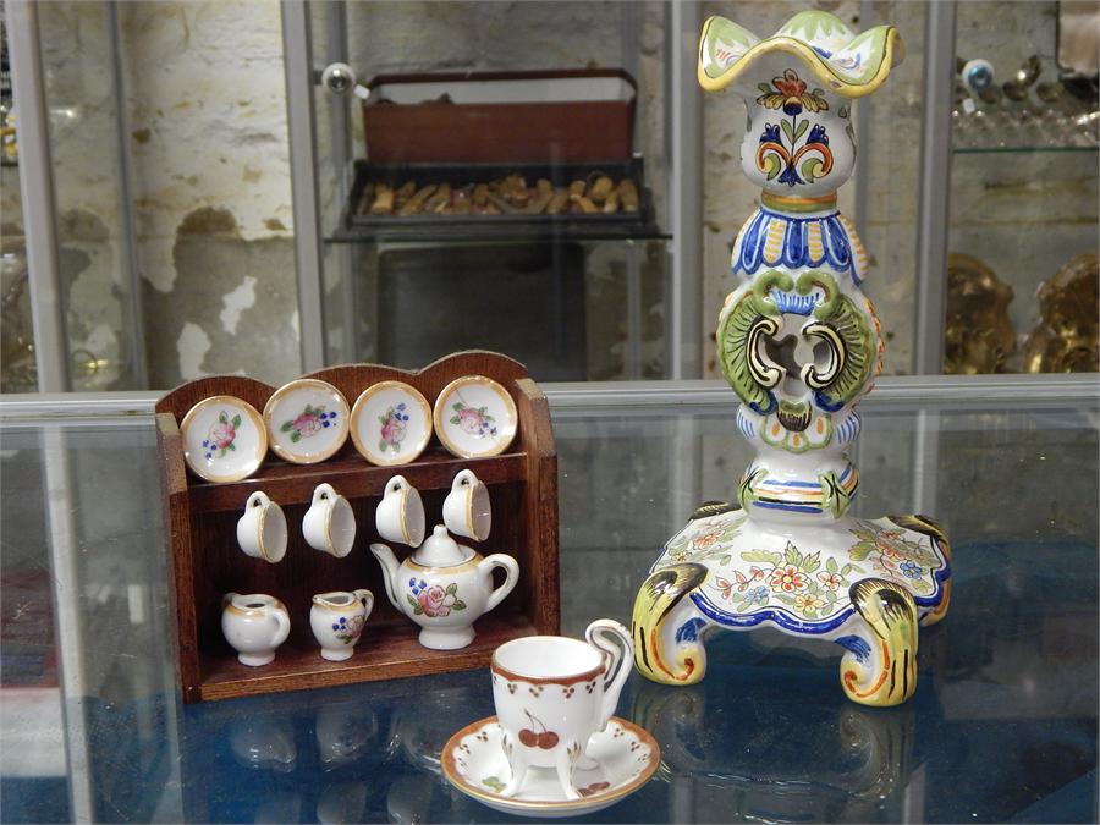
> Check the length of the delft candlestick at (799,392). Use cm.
19.8 cm
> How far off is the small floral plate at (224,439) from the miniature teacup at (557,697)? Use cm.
15.0 cm
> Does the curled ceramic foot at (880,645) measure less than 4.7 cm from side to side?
Yep
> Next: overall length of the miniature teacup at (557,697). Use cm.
5.3 cm
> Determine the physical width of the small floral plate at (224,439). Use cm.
2.6 cm
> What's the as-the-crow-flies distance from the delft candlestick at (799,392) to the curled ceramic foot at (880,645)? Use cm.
7.9 cm
